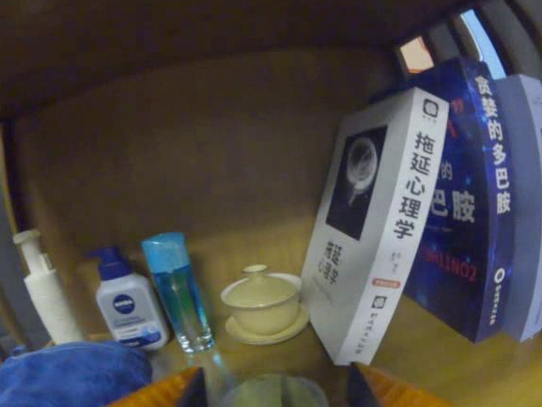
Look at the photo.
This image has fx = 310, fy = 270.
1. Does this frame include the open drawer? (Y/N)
N
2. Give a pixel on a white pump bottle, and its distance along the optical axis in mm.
46,291, 257 mm
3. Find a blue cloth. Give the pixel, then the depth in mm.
46,390, 127 mm
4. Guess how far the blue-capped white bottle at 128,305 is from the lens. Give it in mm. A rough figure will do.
Approximately 272 mm
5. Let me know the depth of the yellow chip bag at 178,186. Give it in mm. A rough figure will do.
I don't see any yellow chip bag in this image.
